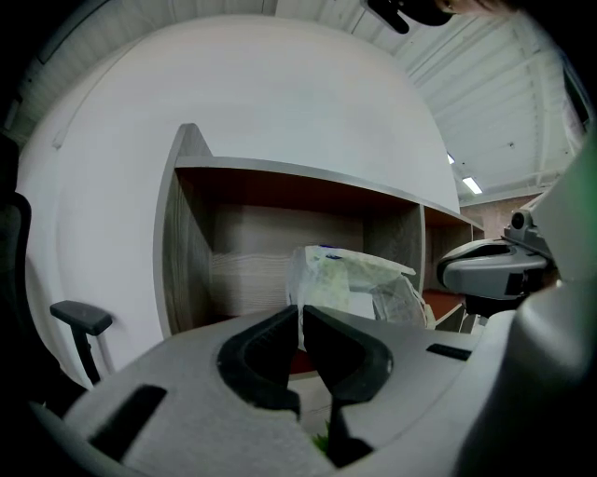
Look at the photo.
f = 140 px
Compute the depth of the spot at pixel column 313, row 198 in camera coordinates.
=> Looks like 19.0 centimeters.
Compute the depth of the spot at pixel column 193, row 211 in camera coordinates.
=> Looks like 14.4 centimeters.
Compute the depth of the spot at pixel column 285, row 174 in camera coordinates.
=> Looks like 12.1 centimeters.
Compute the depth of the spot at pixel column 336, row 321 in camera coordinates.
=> Looks like 7.9 centimeters.
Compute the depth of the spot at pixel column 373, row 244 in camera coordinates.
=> Looks like 26.4 centimeters.
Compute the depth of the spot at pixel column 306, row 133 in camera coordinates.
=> Looks like 26.8 centimeters.
